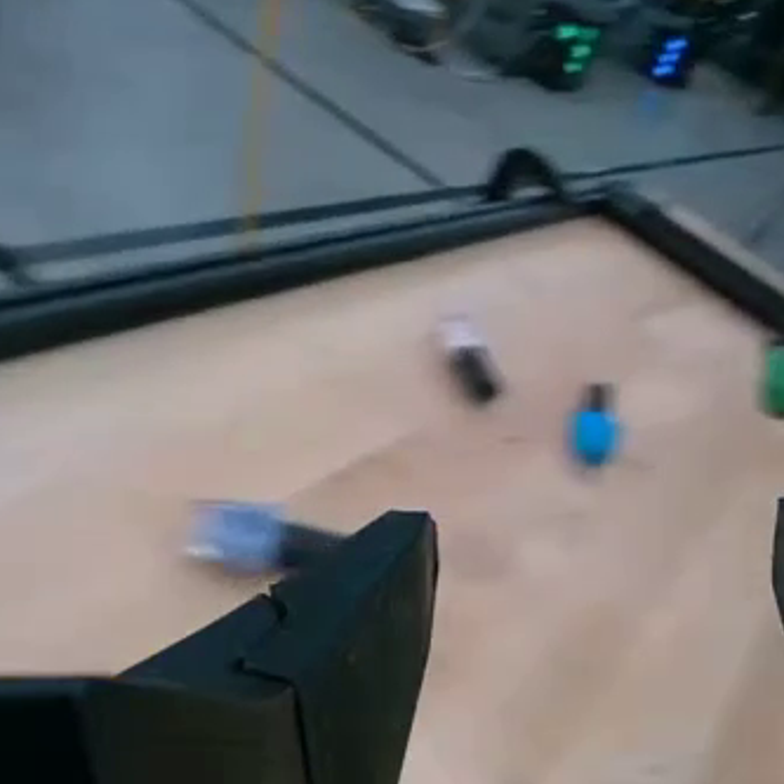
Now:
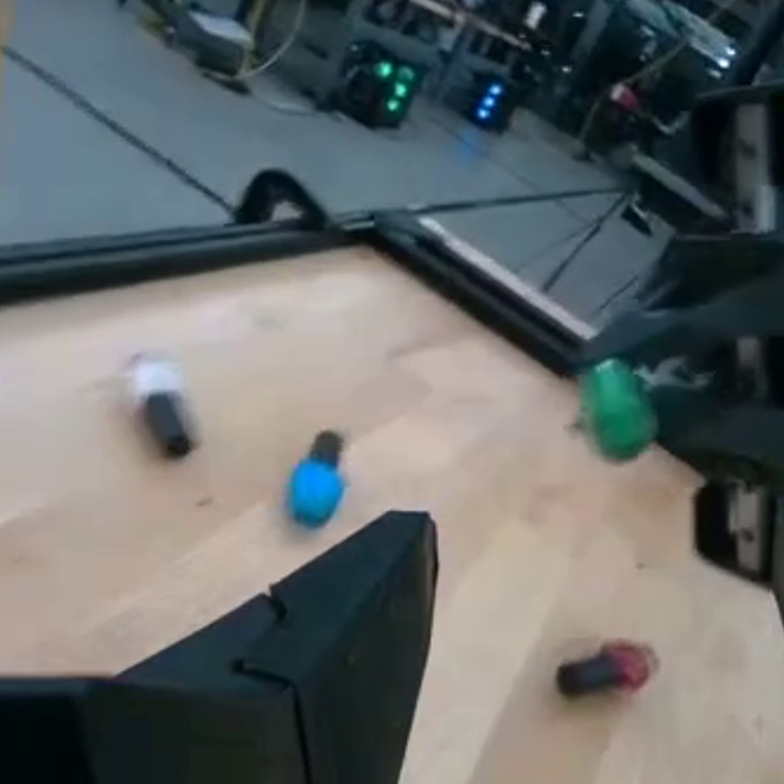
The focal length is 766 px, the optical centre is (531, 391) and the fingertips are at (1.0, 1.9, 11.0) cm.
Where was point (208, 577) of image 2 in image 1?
[525, 500]
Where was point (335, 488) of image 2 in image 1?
[606, 432]
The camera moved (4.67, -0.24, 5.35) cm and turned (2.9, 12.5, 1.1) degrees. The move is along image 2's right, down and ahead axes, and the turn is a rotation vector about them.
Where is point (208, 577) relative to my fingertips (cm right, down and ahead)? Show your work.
Match in image 1: (525, 500)
Lens distortion: small
Without the rotation = (525, 500) rotated by (-2.9, -12.5, -1.1) degrees = (357, 545)
Disparity in x = 357 − 208 = 149 px
Pixels from centre = 357 − 531 = -174 px
Depth = (focal length × move right − pixels from centre × move ahead) / disparity = (766 × 4.67 − (-174) × 5.35) / 149 = (3577.22 − (-930.9)) / 149 = 4508.12 / 149 = 30.3 cm
Right of the camera = (x − centre x) × depth / focal length = (208 − 531) × 30.3 / 766 = -12.8 cm
Down from the camera = (y − centre y) × depth / focal length = (577 − 391) × 30.3 / 766 = 7.4 cm
Offset = (right, down, depth) − fingertips = (-12.8, 7.4, 30.3) − (1.0, 1.9, 11.0) = (-13.8, 5.5, 19.3) cm
Would closing now pinch that exact spot? no
